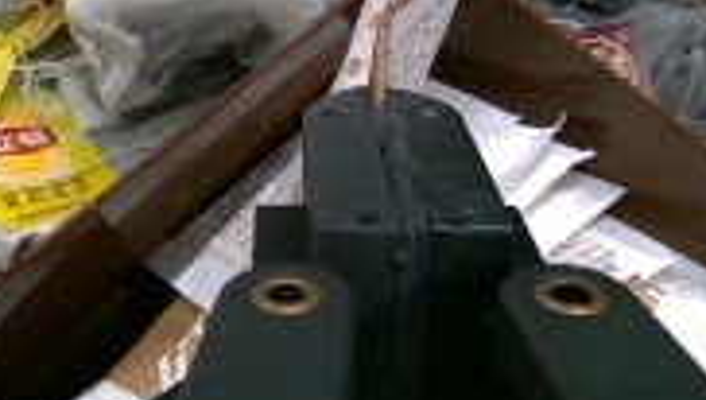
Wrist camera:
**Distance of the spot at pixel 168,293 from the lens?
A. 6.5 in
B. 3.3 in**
A

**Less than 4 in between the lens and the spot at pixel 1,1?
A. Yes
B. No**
B

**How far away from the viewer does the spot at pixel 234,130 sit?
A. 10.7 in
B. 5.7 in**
B

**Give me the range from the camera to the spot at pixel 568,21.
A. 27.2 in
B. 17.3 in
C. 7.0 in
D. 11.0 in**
C

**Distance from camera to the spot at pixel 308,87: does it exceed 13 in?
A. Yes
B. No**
B

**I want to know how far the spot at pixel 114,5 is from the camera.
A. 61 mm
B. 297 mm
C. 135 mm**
C

